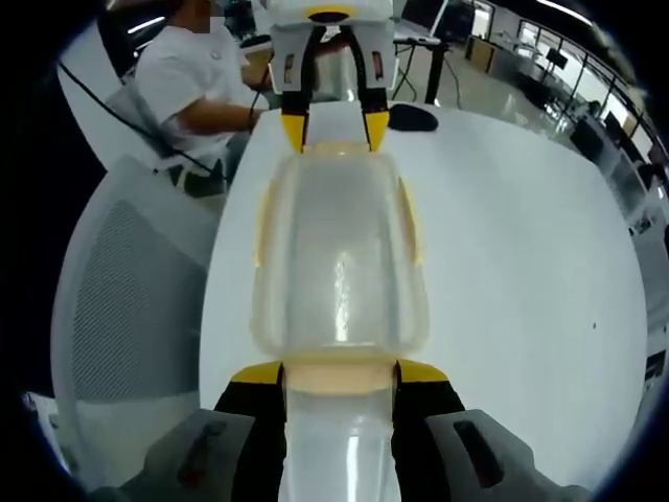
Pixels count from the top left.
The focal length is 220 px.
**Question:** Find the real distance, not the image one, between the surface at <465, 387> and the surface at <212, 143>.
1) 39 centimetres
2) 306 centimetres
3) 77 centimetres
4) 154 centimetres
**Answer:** 3)

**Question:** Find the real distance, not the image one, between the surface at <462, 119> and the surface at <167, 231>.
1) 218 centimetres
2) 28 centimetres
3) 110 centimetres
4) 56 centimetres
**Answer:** 4)

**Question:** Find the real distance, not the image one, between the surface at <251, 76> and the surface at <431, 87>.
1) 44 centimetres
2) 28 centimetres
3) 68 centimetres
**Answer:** 3)

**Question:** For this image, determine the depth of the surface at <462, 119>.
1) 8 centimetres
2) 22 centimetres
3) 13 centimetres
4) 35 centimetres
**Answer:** 4)

